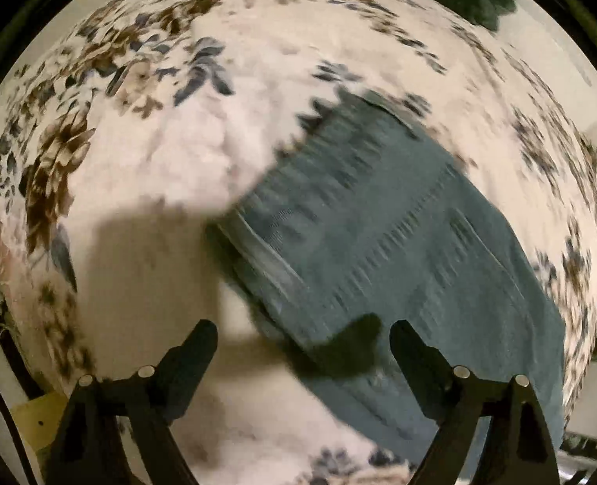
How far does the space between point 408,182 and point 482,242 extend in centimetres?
8.3

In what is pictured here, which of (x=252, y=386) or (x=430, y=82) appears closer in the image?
(x=252, y=386)

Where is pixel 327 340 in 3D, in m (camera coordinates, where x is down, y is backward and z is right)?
(0.055, -0.127, 0.016)

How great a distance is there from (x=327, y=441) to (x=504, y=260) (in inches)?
8.09

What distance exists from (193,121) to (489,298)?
0.275 m

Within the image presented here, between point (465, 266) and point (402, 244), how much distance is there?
0.061 m

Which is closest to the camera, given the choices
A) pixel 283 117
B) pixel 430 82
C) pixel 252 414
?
pixel 252 414

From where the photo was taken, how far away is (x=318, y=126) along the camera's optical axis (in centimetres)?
17.2

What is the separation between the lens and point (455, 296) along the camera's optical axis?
141 millimetres

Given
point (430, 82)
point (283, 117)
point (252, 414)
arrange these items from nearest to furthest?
point (252, 414)
point (283, 117)
point (430, 82)

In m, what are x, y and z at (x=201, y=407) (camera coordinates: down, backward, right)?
(0.118, -0.133, -0.071)

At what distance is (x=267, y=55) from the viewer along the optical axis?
0.603ft

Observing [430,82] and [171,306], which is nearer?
[171,306]

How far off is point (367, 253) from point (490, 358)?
153 mm

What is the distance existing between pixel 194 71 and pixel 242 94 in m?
0.064

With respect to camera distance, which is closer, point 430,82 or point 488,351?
point 488,351

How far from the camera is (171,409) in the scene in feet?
0.186

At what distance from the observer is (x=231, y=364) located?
0.137m

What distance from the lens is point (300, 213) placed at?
0.422ft

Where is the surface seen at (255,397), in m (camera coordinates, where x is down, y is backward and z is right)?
(0.103, -0.134, -0.029)

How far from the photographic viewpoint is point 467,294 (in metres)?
0.143

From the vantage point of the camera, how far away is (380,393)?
0.126 metres

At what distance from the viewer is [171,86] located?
16.3 centimetres
